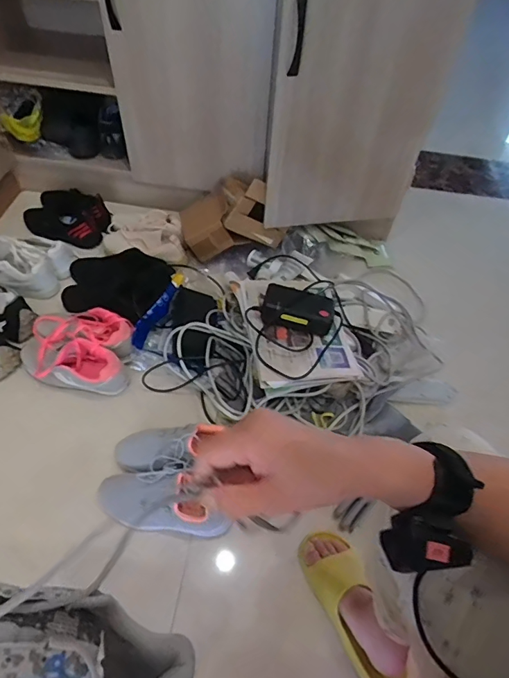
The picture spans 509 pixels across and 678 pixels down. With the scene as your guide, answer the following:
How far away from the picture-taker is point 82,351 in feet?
3.238

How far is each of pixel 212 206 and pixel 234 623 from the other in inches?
36.00

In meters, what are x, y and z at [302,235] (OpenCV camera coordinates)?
(0.134, -0.292, 1.257)

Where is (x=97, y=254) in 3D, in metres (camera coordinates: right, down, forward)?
(-0.446, -0.241, 1.266)

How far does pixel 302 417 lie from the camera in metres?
0.937

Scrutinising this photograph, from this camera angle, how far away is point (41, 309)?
3.723 ft

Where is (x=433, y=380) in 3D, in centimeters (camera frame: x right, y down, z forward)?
(40.7, 9.4, 101.7)

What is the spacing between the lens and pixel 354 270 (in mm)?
1278

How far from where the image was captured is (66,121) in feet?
4.224

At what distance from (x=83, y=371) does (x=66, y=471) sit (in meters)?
0.216

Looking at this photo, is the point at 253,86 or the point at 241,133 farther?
the point at 241,133

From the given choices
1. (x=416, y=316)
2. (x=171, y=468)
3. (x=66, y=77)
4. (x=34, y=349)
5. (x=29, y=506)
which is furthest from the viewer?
(x=416, y=316)

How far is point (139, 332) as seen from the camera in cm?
104.1

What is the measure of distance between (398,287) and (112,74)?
93.2cm

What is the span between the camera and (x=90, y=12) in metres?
0.984

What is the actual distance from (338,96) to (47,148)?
85.3 centimetres

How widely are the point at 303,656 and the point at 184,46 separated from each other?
124.9 centimetres

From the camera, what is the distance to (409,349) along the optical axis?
42.31 inches

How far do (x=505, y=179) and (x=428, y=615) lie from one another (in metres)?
1.718

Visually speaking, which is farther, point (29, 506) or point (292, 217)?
point (292, 217)

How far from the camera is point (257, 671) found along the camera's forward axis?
0.722m

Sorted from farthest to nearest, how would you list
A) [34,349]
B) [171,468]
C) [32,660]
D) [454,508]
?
1. [34,349]
2. [171,468]
3. [454,508]
4. [32,660]

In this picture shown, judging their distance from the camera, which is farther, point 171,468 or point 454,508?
point 171,468
